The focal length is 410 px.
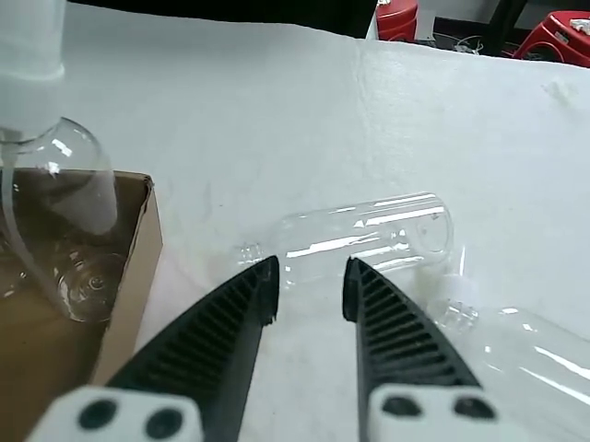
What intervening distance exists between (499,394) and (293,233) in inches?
5.24

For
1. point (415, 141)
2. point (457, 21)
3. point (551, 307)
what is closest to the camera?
point (551, 307)

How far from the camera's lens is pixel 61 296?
0.199 metres

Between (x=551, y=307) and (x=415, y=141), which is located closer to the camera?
(x=551, y=307)

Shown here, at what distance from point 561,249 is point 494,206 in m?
0.047

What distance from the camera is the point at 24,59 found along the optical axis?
0.367ft

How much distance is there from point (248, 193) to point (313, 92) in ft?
0.398

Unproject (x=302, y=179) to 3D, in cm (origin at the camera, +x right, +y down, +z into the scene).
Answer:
(-0.1, -2.8, 27.2)

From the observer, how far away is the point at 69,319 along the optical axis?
0.644ft

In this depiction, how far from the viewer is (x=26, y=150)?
0.420ft

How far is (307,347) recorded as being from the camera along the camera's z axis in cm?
20.4

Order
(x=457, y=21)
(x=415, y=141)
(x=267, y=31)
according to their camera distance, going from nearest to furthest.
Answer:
(x=415, y=141), (x=267, y=31), (x=457, y=21)

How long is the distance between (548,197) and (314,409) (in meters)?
0.217

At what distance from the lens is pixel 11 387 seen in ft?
0.576

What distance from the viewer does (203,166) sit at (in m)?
0.268

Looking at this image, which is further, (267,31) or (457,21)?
(457,21)

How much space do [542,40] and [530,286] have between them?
1069 mm

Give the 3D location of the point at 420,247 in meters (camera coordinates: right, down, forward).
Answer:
(0.069, 0.015, 0.248)

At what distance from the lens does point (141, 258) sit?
7.19 inches

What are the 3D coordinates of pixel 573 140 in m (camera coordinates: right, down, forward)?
(0.216, -0.065, 0.335)

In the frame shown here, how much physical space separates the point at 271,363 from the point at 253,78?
22.9cm

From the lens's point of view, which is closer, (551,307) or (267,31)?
(551,307)

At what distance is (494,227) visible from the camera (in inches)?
10.43
